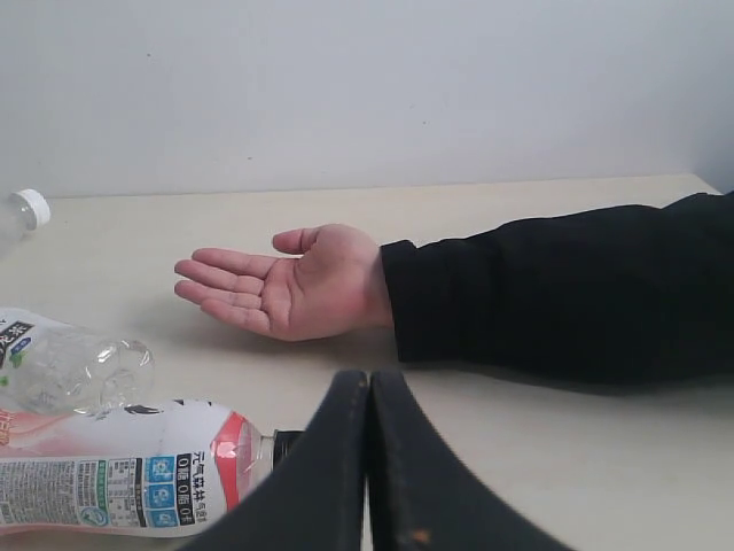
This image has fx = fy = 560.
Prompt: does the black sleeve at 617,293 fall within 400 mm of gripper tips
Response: yes

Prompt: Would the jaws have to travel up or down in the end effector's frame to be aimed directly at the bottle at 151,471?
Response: down

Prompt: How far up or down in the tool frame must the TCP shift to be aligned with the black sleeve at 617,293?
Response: down by 65 mm

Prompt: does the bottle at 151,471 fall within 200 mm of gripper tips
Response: yes

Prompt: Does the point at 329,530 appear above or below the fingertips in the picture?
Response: below

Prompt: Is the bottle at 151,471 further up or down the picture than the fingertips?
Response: down

